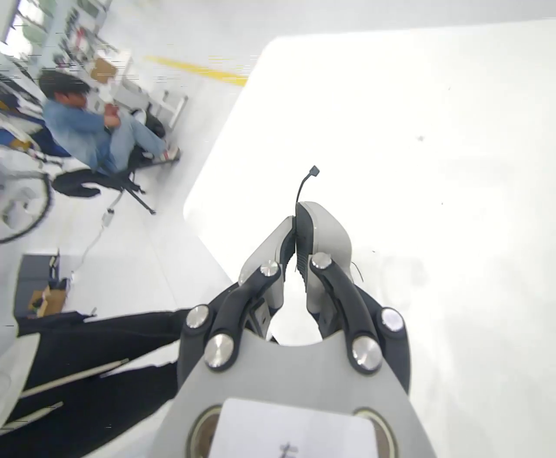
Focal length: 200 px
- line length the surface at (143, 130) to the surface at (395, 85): 2327 mm.
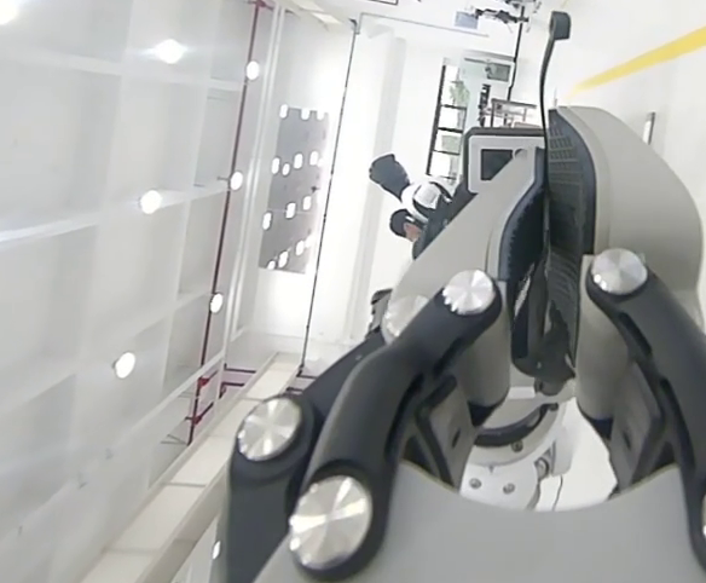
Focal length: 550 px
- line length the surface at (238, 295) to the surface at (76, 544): 2926 mm.
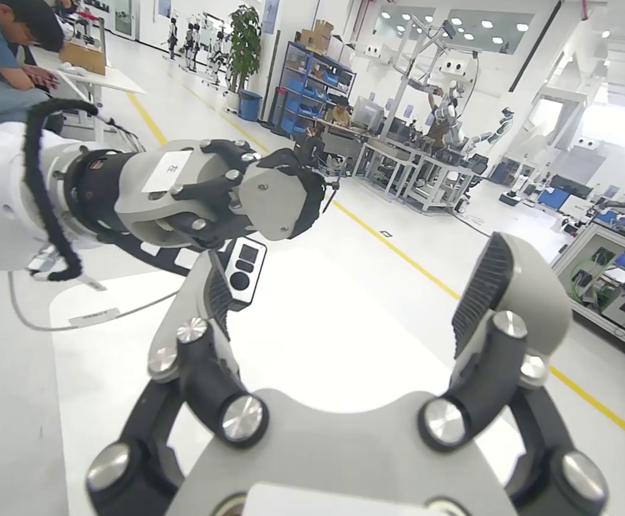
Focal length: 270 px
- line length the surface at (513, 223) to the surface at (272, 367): 5887 mm.
